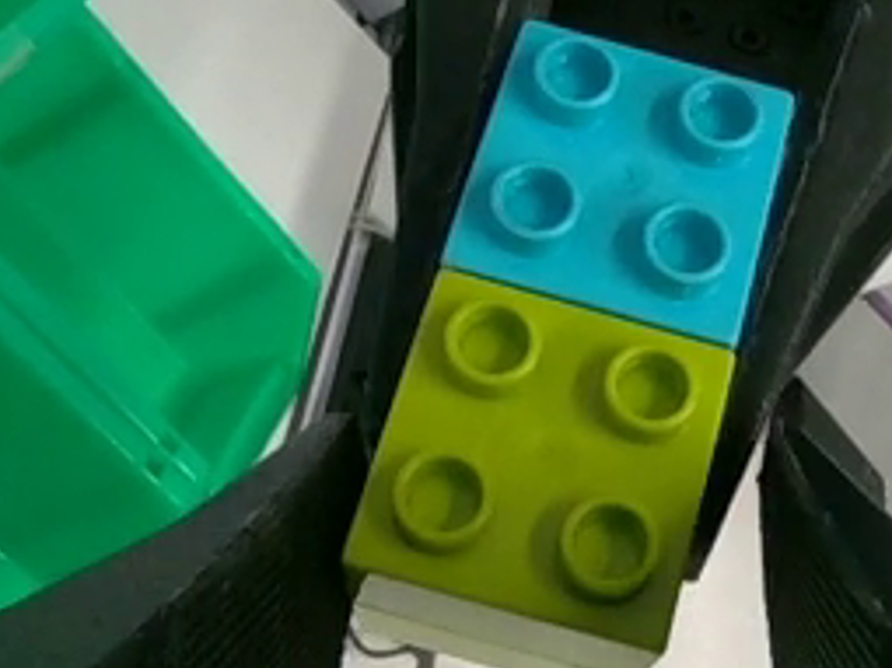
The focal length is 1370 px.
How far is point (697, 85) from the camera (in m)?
0.14
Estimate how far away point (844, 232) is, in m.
0.15
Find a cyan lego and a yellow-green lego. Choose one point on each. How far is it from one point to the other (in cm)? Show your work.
Cyan lego: at (627, 166), depth ≈ 14.2 cm
Yellow-green lego: at (540, 463), depth ≈ 13.0 cm
Gap across the image ≈ 3.0 cm
Depth gap = 14.2 − 13.0 = 1.2 cm
Total distance = √(gap across the image² + depth gap²) = √(3.0² + 1.2²) = 3.2 cm
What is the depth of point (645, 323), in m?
0.14
